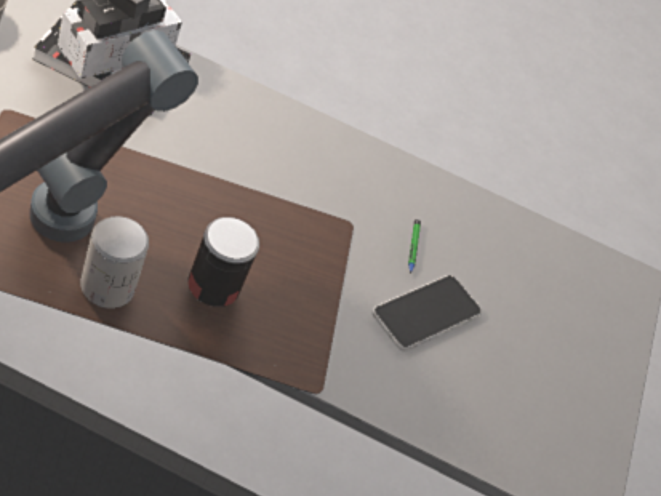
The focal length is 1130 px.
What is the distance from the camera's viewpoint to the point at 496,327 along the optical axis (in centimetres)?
167.0

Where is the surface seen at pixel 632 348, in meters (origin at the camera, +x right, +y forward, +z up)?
(0.436, 1.727, -0.145)

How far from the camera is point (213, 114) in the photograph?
176.1cm

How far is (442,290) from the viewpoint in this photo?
5.479 feet

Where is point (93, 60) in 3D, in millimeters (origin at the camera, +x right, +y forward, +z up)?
(-354, 1666, 283)

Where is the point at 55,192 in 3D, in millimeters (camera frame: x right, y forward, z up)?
(-358, 1446, 72)

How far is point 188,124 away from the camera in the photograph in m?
1.731

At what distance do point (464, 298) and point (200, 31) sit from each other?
1484 millimetres

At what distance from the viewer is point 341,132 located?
1824 mm

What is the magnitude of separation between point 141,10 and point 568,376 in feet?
2.658

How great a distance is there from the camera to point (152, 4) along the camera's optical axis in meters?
1.685

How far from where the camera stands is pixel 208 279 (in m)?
1.487

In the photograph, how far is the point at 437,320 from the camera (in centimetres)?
163.2

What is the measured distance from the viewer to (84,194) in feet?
4.789

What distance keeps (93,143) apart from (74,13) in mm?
330
